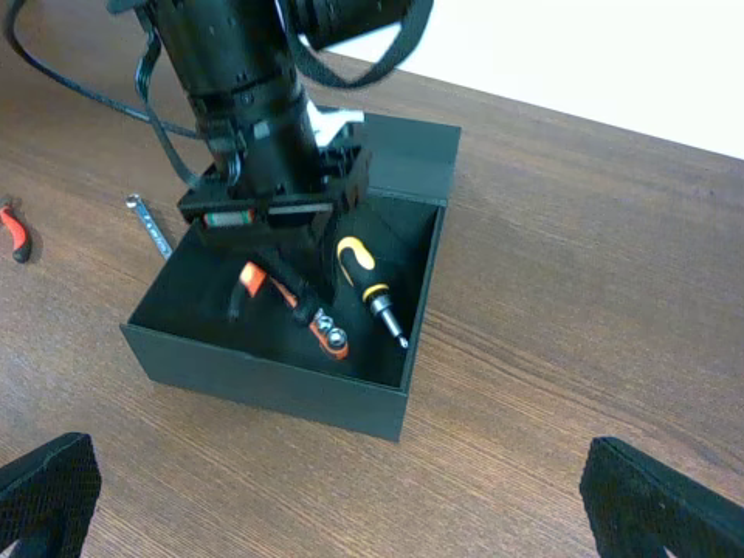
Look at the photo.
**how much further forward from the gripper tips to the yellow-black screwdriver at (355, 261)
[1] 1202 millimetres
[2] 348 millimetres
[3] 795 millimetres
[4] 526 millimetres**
[2] 348 millimetres

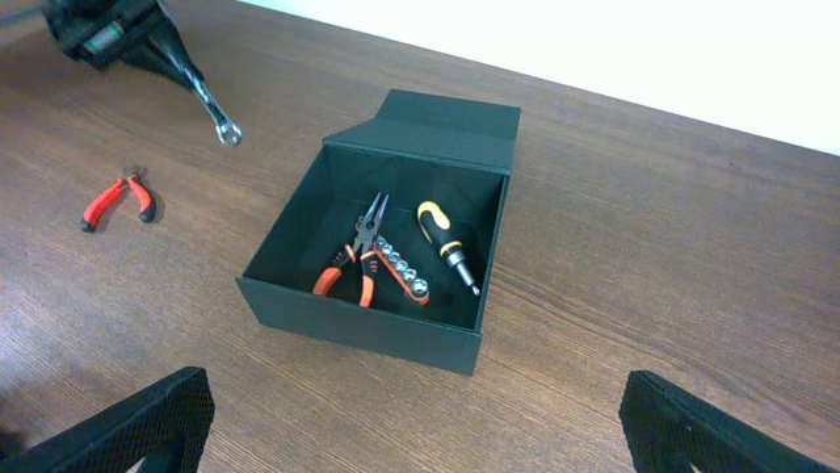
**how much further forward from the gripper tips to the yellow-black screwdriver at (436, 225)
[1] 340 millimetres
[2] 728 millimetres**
[1] 340 millimetres

